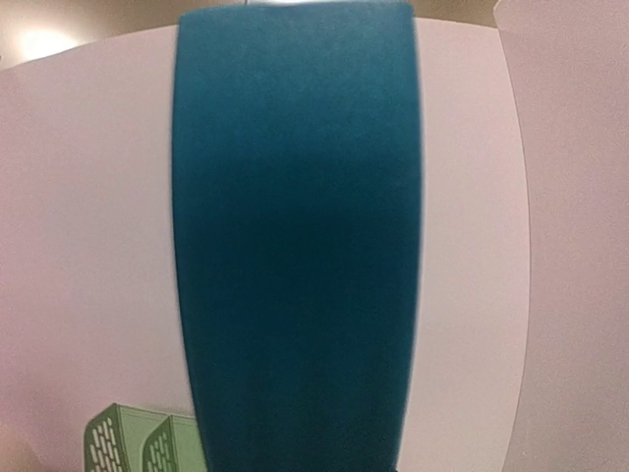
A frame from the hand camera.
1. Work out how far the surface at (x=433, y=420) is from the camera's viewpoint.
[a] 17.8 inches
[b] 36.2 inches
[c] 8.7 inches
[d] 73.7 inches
a
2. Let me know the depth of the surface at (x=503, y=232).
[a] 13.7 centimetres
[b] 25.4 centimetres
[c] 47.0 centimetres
c
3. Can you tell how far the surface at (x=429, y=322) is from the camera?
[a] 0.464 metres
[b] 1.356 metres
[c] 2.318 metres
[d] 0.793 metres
a
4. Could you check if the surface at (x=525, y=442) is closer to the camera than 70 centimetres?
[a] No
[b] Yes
b
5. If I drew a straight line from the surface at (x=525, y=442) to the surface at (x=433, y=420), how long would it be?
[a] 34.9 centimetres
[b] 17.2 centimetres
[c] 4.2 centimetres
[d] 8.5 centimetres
b
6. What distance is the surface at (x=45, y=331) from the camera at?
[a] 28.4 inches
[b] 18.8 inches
b
